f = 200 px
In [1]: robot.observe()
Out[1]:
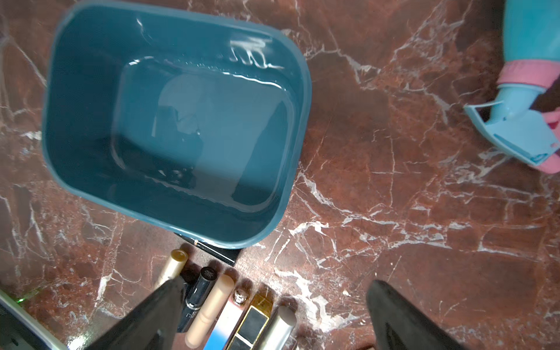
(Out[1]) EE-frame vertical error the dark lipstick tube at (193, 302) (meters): down by 0.13
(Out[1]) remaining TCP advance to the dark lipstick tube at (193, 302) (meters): 0.08
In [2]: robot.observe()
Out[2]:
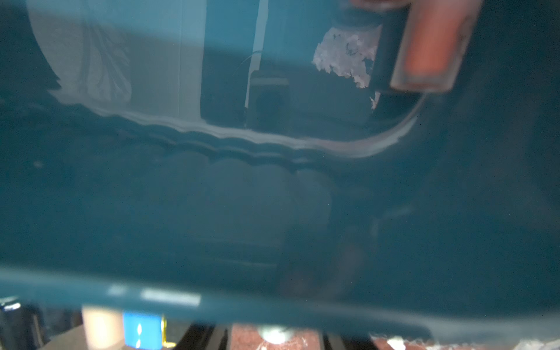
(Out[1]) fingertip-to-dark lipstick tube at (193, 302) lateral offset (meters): left by 0.09
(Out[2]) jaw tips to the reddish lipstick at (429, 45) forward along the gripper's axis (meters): 0.01
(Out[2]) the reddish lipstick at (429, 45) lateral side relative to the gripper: right
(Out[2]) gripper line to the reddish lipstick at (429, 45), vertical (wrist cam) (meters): up by 0.09
